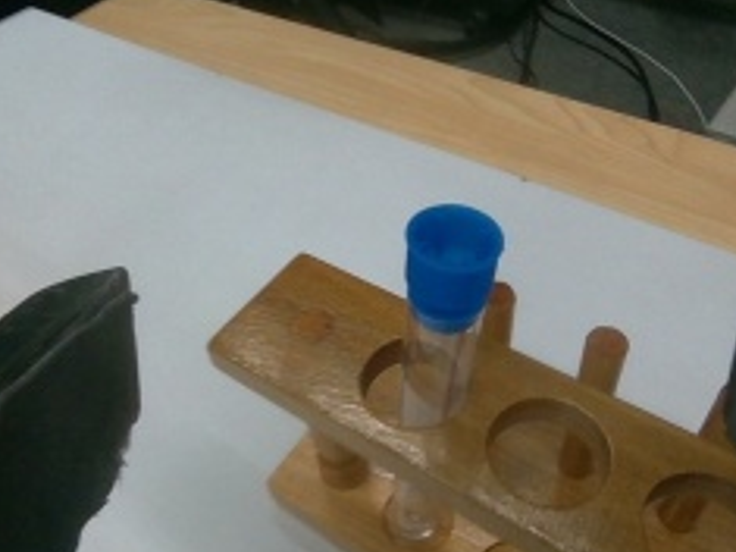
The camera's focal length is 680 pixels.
How much more depth does the tube located at (449,315) have than the point at (79,381) in cm? Number only. 4.5
what is distance of the point at (421,265) to the camera
Give it in cm. Number only. 11.1
Tell me the distance from the viewpoint to the point at (587,359). Give it in cm. Number only. 15.8
